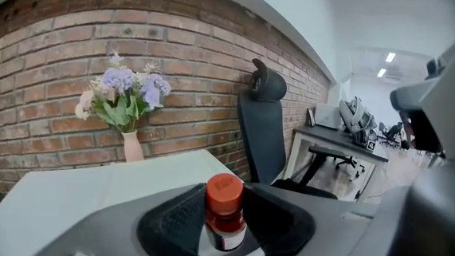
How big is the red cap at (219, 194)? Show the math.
Actual size ≈ 2.8 cm
Edges: (205, 194), (241, 194)
Size in pixels = 241 − 205 = 36 px
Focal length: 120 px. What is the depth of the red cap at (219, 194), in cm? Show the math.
Distance = focal length × actual size ÷ size in pixels = 120 × 2.8 ÷ 36 = 9.3 cm
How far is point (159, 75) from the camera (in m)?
0.366
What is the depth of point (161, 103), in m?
0.394
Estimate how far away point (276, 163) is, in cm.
60.4
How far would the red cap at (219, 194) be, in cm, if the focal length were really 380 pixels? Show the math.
Distance = focal length × actual size ÷ size in pixels = 380 × 2.8 ÷ 36 = 29.6 cm
